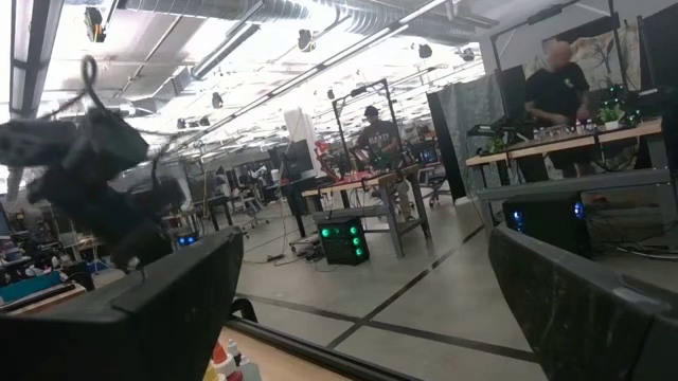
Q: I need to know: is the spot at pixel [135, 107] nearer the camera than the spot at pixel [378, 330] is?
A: no
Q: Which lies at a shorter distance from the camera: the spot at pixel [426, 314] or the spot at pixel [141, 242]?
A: the spot at pixel [141, 242]
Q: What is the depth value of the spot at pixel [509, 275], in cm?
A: about 10cm
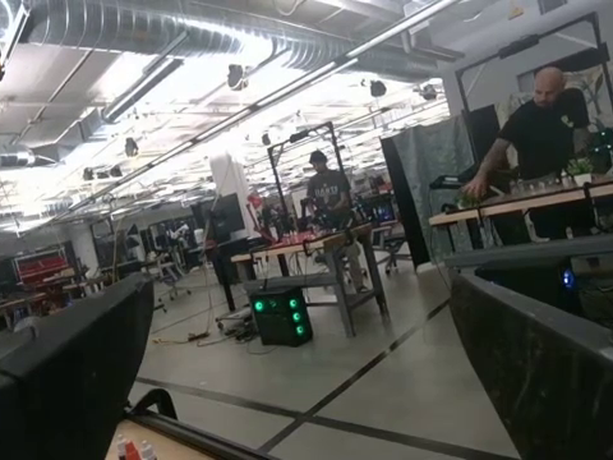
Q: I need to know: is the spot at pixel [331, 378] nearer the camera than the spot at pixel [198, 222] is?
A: yes
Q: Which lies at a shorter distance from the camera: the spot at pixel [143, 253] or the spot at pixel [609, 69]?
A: the spot at pixel [609, 69]
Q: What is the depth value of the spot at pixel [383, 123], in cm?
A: about 502cm
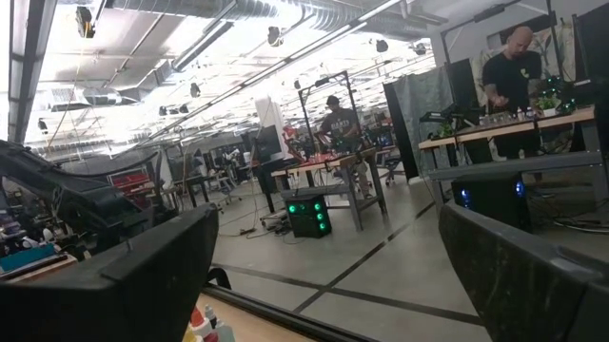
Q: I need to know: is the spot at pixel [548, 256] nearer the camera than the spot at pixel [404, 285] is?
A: yes
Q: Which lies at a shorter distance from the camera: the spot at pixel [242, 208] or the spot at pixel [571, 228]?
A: the spot at pixel [571, 228]
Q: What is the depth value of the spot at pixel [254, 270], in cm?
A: about 307cm
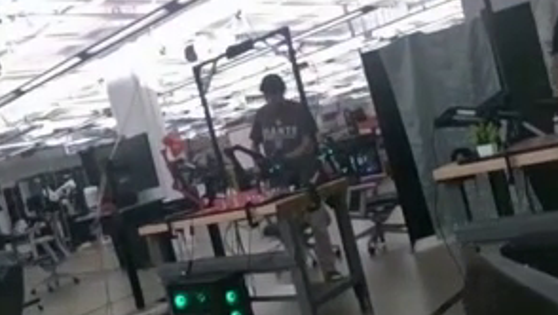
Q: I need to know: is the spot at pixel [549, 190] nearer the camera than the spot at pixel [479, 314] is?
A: no
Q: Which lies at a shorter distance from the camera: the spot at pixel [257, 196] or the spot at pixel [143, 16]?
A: the spot at pixel [257, 196]
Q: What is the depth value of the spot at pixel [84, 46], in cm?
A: about 506cm
